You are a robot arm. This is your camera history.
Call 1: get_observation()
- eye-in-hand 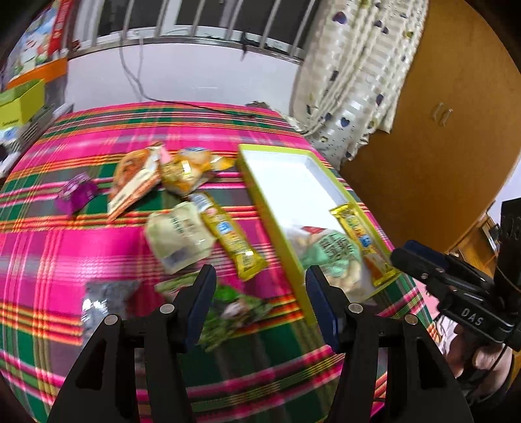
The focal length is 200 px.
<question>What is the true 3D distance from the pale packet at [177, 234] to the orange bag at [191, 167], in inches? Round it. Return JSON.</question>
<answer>{"answer_in": 3}</answer>
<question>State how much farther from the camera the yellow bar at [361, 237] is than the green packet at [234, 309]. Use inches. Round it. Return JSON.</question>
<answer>{"answer_in": 4}</answer>
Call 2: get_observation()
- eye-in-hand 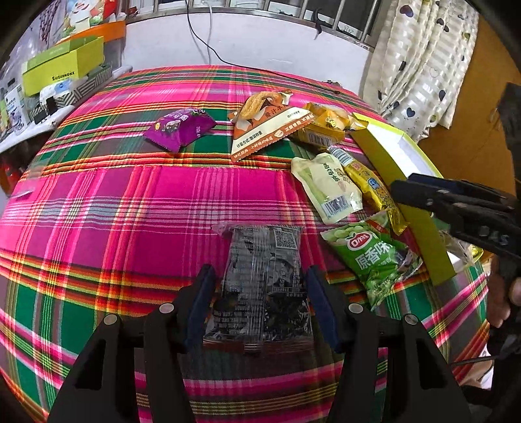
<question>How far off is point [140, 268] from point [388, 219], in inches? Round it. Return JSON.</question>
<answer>{"answer_in": 7}</answer>
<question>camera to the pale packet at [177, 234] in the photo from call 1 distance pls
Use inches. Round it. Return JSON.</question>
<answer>{"answer_in": 7}</answer>
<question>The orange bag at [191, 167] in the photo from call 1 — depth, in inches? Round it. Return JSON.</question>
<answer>{"answer_in": 8}</answer>
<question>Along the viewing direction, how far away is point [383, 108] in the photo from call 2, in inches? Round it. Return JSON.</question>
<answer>{"answer_in": 26}</answer>
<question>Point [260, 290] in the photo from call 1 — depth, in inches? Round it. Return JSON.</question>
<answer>{"answer_in": 8}</answer>
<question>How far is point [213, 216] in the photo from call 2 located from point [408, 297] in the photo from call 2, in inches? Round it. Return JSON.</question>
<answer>{"answer_in": 7}</answer>
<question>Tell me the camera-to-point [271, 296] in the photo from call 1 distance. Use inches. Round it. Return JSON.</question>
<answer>{"answer_in": 8}</answer>
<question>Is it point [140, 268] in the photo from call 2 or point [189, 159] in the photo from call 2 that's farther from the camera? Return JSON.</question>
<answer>{"answer": "point [189, 159] in the photo from call 2"}</answer>
